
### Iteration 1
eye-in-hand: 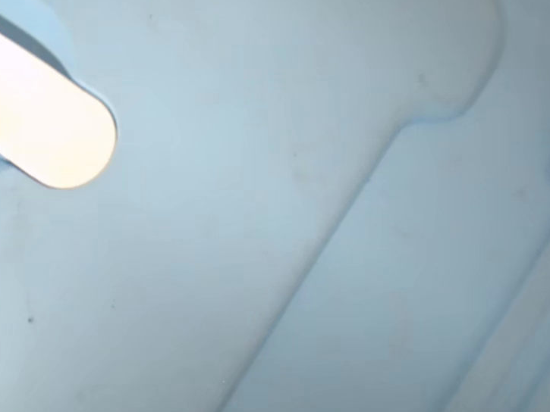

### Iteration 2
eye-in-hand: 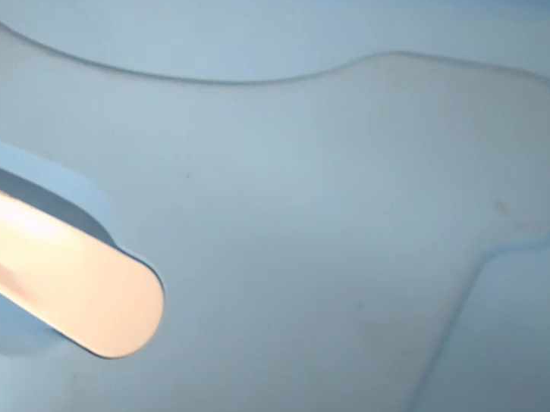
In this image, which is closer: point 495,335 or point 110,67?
Point 495,335 is the nearer one.
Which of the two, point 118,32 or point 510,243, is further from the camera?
It would be point 118,32.
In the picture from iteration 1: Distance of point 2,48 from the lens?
It's about 13.1 cm away.
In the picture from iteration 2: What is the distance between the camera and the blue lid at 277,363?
That's 12.2 cm.
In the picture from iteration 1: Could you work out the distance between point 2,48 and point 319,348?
About 10.9 cm, straight-line.
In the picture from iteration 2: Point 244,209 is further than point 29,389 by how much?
Close to 2.2 cm.
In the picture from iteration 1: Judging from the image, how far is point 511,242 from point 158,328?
Looks like 7.9 cm.
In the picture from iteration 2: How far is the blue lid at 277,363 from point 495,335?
Somewhere around 4.2 cm.
